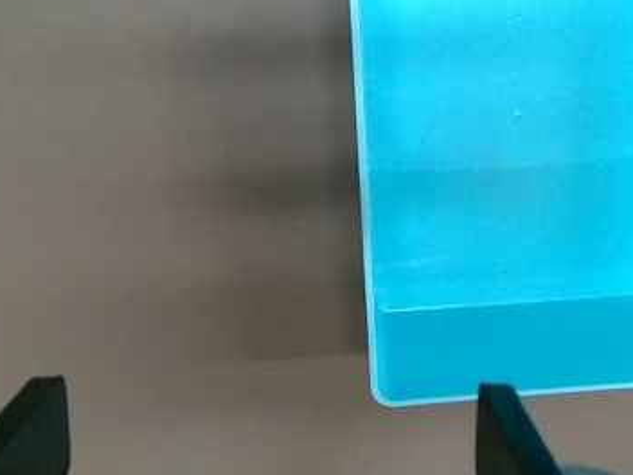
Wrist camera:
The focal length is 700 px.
> For the fingertips to meet the blue box near 569,27, what sideways, vertical and forward/back shift is required in centimeters? Format: JSON Use signs: + is right and up and forward.
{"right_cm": 18.3, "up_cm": 10.5, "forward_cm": 33.0}
